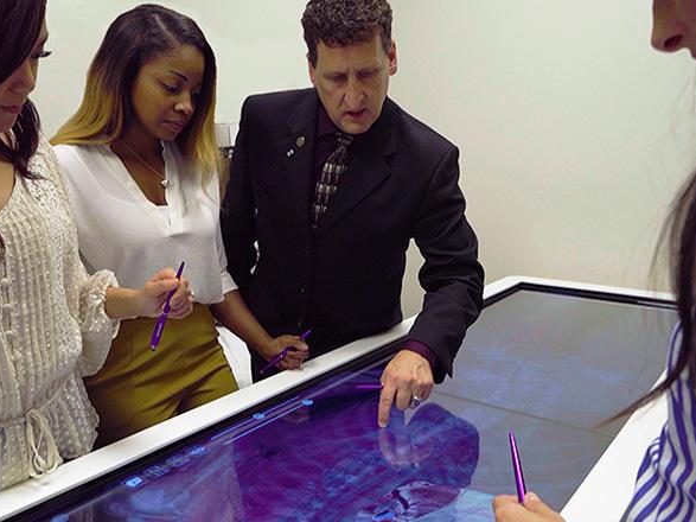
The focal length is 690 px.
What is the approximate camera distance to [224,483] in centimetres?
109

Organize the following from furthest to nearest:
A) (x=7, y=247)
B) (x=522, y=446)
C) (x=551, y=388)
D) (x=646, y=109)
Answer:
(x=646, y=109), (x=551, y=388), (x=522, y=446), (x=7, y=247)

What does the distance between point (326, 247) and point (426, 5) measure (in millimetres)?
1905

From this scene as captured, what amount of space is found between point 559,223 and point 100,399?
2175 mm

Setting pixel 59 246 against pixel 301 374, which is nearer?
pixel 59 246

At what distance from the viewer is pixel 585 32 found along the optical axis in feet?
9.07

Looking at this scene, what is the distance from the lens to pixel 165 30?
1422mm

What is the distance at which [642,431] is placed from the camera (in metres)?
1.28

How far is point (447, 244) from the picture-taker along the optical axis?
1.62 meters

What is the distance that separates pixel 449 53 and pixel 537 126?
52cm

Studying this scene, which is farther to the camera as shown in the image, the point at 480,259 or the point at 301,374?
the point at 480,259

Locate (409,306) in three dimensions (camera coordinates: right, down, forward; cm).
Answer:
(31, 23, 347)

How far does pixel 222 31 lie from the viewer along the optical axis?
100 inches

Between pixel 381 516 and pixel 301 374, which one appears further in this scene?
pixel 301 374

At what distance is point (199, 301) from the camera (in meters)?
1.57

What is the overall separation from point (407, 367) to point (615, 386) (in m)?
0.60

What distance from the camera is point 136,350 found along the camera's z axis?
1432 mm

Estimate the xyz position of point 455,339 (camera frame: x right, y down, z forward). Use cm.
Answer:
(23, 17, 148)

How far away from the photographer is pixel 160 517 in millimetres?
979

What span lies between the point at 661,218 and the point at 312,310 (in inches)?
45.1

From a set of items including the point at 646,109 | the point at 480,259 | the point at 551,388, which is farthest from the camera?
the point at 480,259

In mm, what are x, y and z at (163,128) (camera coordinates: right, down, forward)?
(-396, -283, 1455)

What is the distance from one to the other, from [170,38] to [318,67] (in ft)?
1.06
